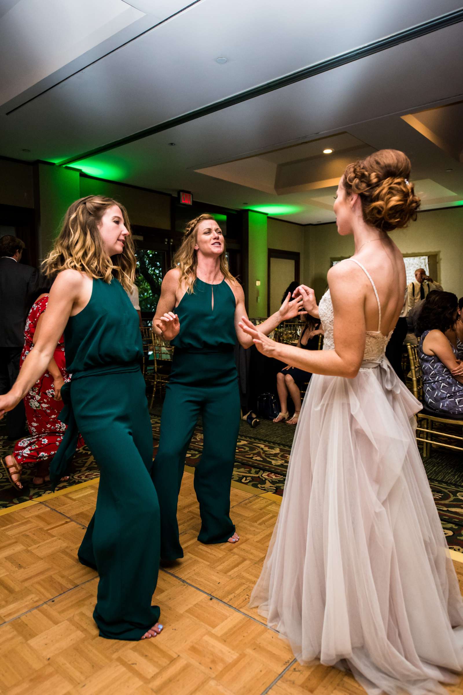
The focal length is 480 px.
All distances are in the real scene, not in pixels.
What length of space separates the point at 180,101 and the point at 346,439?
4732 millimetres

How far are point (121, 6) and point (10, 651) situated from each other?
4225mm

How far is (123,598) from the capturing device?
69.2 inches

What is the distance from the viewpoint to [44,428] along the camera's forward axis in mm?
3354

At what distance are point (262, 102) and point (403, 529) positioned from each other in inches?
192

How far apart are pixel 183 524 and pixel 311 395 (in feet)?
4.69

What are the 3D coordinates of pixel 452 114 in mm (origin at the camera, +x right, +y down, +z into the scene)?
(3032, -3191, 6531)

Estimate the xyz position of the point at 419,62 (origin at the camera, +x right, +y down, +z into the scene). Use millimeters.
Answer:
(1678, -2543, 4254)

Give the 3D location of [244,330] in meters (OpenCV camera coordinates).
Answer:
(0.04, -0.06, 1.69)

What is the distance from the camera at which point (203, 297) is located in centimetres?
244

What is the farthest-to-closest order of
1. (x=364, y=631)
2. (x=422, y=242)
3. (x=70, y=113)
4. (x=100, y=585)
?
(x=422, y=242), (x=70, y=113), (x=100, y=585), (x=364, y=631)

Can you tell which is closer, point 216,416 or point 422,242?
point 216,416

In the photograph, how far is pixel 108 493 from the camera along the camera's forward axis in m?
1.82

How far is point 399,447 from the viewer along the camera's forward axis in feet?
5.21

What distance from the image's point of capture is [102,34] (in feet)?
12.9

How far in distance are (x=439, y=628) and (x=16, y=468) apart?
266 centimetres

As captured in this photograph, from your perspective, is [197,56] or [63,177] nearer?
[197,56]

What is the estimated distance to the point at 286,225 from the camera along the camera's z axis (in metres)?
12.5

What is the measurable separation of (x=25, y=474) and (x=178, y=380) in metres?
1.95

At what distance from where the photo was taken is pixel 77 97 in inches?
197

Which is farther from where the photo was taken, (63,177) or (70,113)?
(63,177)

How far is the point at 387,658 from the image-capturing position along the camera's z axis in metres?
1.49

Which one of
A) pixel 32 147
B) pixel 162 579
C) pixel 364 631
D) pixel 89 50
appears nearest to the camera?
pixel 364 631
